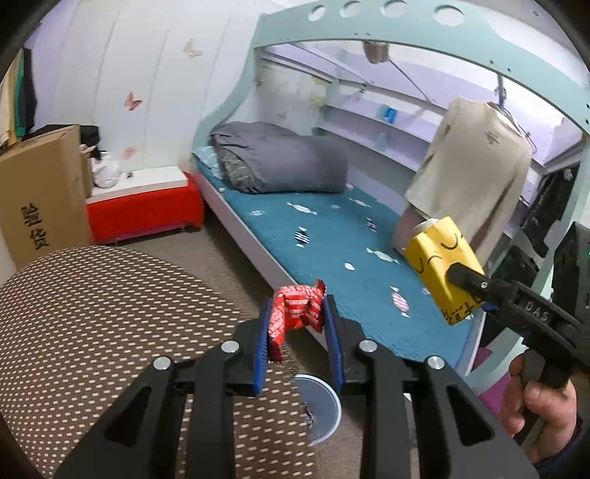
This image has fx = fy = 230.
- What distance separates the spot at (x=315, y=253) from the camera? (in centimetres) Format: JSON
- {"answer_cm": 93}
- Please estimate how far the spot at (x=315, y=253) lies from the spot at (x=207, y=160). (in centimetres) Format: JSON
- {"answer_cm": 102}
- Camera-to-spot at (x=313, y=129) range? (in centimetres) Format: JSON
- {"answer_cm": 200}
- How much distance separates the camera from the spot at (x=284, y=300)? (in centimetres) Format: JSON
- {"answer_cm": 11}
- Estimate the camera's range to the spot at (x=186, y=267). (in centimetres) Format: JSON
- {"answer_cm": 122}
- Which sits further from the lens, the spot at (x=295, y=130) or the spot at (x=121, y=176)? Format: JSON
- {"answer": "spot at (x=295, y=130)"}
